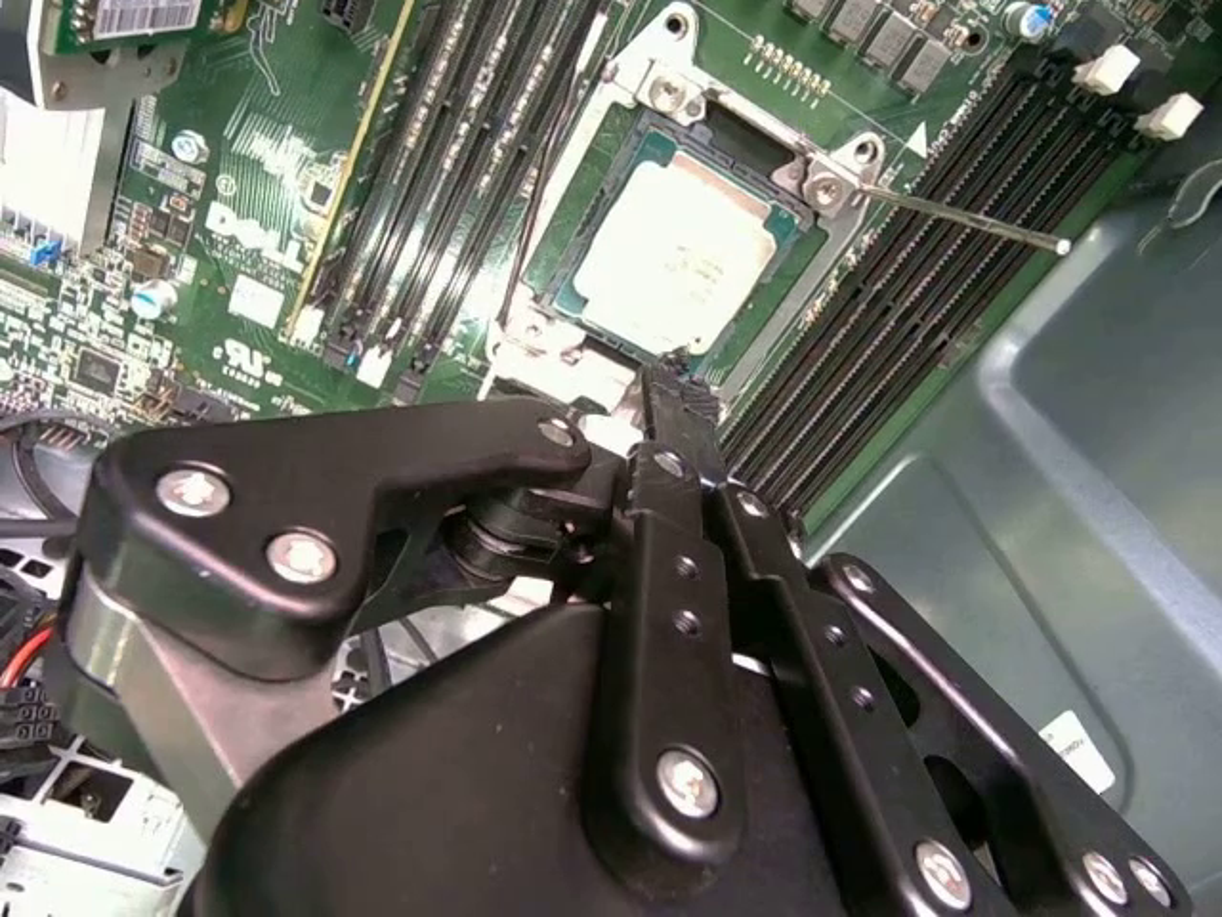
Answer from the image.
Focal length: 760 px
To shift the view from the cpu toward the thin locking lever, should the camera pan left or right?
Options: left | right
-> right
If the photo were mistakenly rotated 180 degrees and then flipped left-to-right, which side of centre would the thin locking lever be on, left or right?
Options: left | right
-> right
